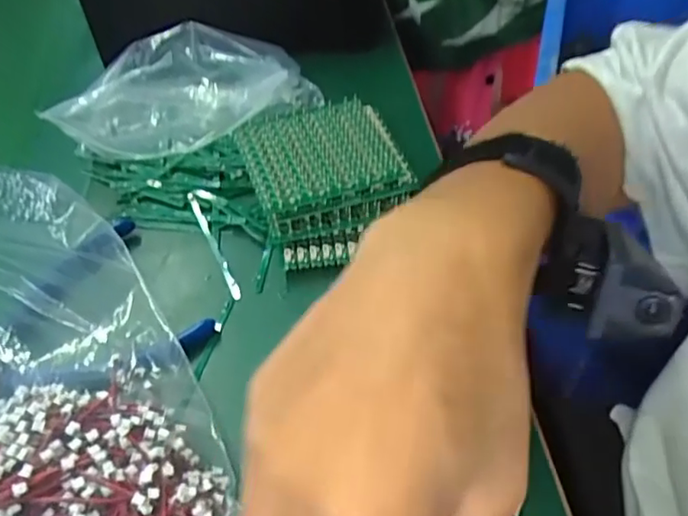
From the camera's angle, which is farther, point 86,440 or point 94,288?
point 94,288

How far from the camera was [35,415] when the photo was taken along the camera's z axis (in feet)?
0.813

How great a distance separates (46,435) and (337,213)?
0.188 metres

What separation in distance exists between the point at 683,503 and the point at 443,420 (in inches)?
10.23

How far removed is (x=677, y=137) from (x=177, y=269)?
278 mm

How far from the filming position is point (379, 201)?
353 mm

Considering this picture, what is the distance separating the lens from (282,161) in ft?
1.198

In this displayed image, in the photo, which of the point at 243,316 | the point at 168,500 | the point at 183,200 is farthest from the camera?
the point at 183,200

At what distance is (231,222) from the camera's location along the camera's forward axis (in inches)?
14.85

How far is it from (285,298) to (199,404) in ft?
0.278

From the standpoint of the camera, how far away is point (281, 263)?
347 millimetres

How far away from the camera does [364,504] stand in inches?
5.40

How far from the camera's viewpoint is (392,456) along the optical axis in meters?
0.140

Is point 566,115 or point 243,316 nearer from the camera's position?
point 566,115

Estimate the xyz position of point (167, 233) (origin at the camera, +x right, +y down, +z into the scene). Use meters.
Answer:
(-0.114, -0.016, 0.380)

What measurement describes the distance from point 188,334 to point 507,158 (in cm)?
19.0

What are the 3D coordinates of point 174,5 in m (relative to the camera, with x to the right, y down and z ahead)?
(-0.184, -0.273, 0.638)

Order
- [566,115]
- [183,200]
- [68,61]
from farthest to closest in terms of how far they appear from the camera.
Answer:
[68,61], [183,200], [566,115]

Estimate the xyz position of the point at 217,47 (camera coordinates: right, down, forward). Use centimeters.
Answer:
(-8.8, -14.5, 40.8)

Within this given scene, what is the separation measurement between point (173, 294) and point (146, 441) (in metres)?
0.109

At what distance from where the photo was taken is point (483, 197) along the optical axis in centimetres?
20.2

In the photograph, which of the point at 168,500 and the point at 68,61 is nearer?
the point at 168,500

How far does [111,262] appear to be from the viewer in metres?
0.327
